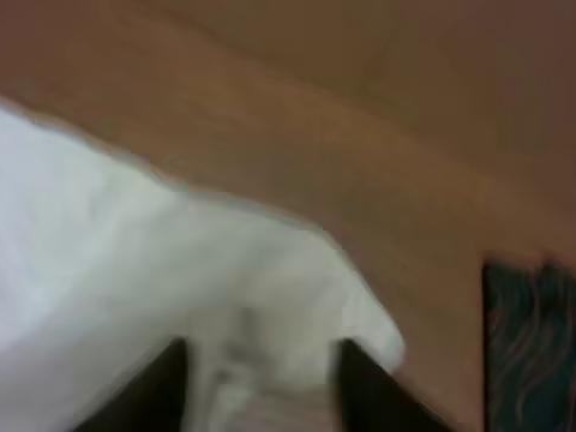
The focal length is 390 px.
In the photo, the cloth at [61, 262] is found to the left of the gripper.
Measured along the approach axis, the fingertips are short of the cloth at [61, 262] by 14.2 cm.
